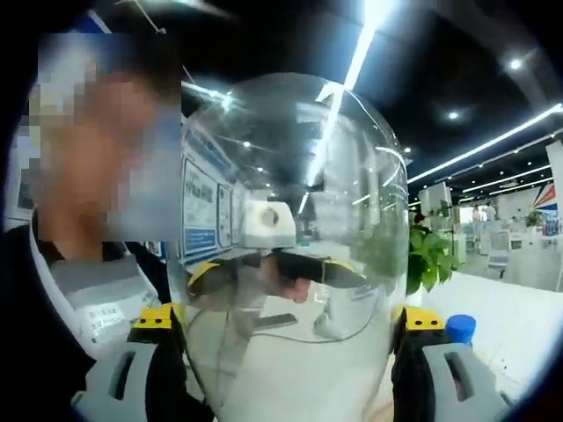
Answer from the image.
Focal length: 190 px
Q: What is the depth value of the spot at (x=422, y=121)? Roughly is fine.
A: About 220 cm
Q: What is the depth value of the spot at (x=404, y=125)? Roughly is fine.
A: About 244 cm
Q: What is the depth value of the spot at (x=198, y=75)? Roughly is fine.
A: About 161 cm
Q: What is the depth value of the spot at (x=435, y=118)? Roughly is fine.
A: About 200 cm
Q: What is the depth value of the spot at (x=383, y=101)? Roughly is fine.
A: About 208 cm
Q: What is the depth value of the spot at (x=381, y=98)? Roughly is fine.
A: About 202 cm
